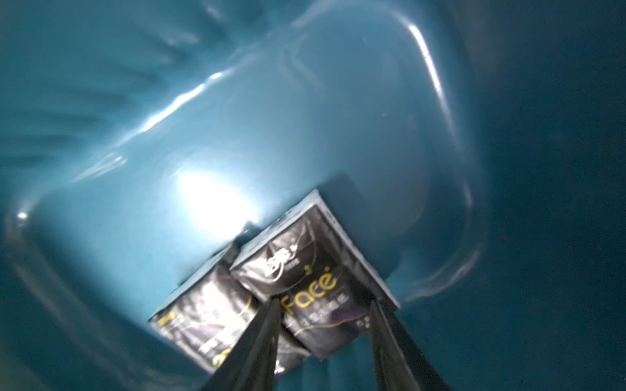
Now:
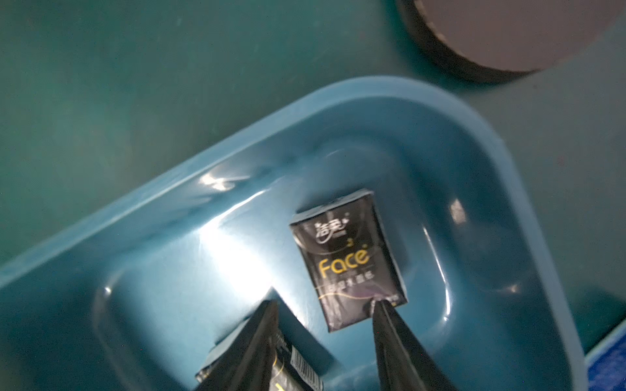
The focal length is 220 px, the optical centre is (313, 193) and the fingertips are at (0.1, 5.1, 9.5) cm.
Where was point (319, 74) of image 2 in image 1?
out of view
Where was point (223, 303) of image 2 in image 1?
[182, 239]
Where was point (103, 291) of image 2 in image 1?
[16, 219]
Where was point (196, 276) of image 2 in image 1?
[143, 206]
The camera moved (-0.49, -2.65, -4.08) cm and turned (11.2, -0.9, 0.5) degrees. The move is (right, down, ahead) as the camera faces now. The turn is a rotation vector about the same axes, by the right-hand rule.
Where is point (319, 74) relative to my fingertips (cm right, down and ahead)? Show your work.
In image 1: out of view, so can't triangulate
Estimated depth ≈ 13.7 cm
Right of the camera ≈ 0.3 cm
Down from the camera ≈ -6.9 cm
From the fingertips = (right, down, depth) - fingertips = (0.3, -6.9, 13.7) - (0.1, 5.1, 9.5) = (0.2, -12.0, 4.2) cm
If I closed now, would that point be between the fingertips? no
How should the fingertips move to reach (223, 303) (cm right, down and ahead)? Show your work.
In image 1: (182, 239)
Lens distortion: small
Without the rotation = (182, 239) rotated by (-11.2, 0.9, -0.5) degrees = (179, 287)
Shift in x = 179 - 223 = -44 px
Pixels from centre = 179 - 313 = -134 px
Depth = (focal length · move right - pixels from centre · move ahead) / shift = (220 · (-0.49) - (-134) · (-4.08)) / (-44) = (-107.8 - 546.72) / (-44) = -654.52 / (-44) = 14.9 cm
Right of the camera ≈ -6.2 cm
Down from the camera ≈ 7.0 cm
From the fingertips = (right, down, depth) - fingertips = (-6.2, 7.0, 14.9) - (0.1, 5.1, 9.5) = (-6.3, 1.9, 5.4) cm
If I closed now, would that point be between the fingertips? no
